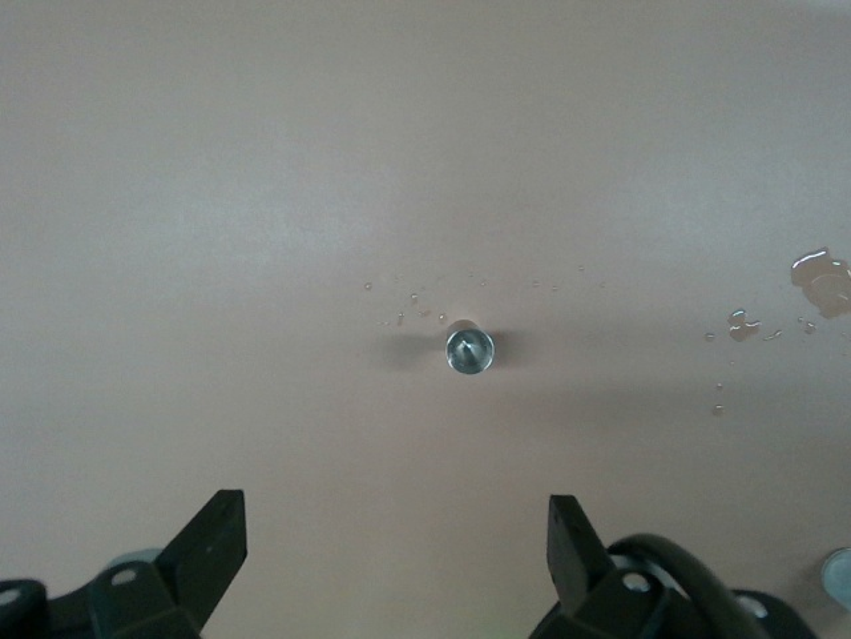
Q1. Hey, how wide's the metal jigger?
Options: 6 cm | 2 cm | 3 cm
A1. 6 cm

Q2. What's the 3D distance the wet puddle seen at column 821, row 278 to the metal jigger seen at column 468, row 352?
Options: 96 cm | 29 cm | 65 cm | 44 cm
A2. 44 cm

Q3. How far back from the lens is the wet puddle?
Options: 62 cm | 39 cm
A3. 62 cm

